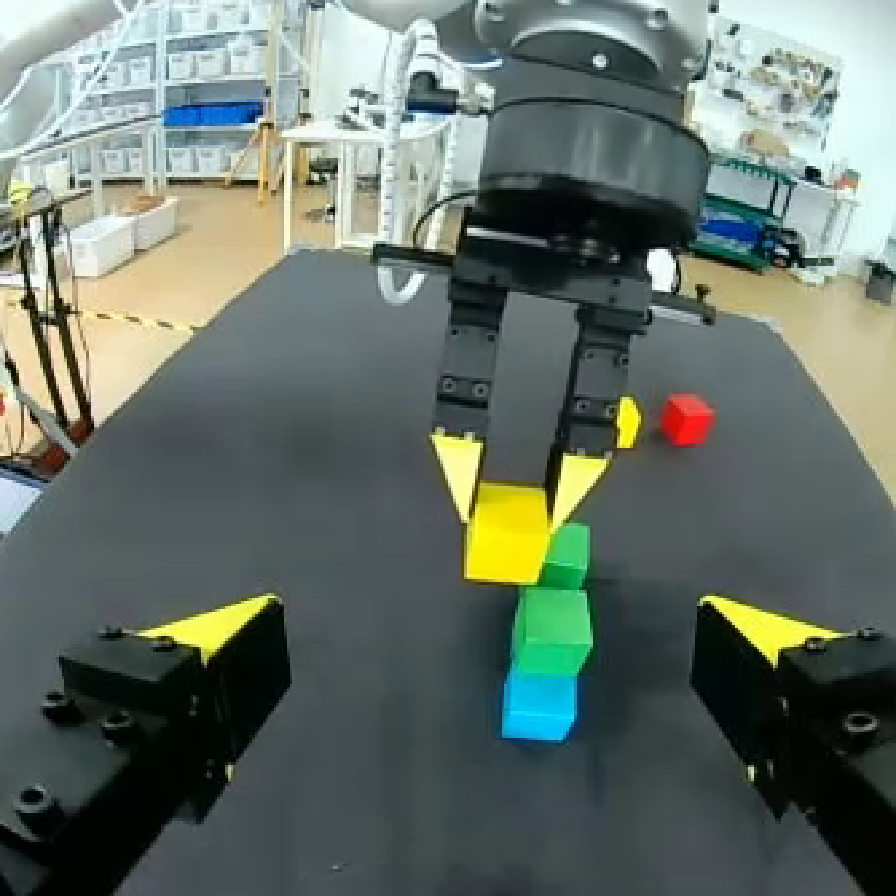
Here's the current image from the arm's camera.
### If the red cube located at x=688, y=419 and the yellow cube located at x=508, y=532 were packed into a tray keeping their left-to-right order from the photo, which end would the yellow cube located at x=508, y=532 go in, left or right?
left

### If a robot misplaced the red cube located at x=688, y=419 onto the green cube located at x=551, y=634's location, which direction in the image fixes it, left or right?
right

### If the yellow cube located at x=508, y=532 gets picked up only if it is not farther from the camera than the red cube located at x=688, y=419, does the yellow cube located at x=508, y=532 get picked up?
yes

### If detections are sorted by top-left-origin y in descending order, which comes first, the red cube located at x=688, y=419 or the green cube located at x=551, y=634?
the green cube

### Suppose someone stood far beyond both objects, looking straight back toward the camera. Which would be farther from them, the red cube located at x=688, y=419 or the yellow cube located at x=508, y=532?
the yellow cube

